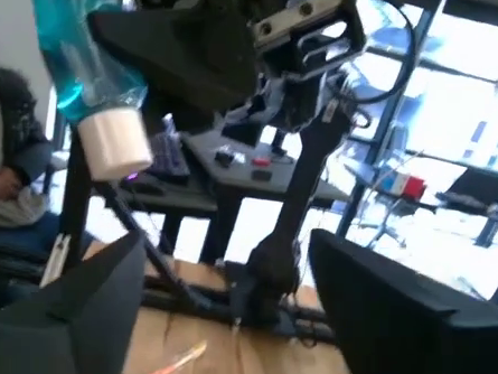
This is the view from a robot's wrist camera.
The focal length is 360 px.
Quick check: width of the white cap (mm)? Answer: 21 mm
Say the depth of the white cap. (in mm) Answer: 120 mm
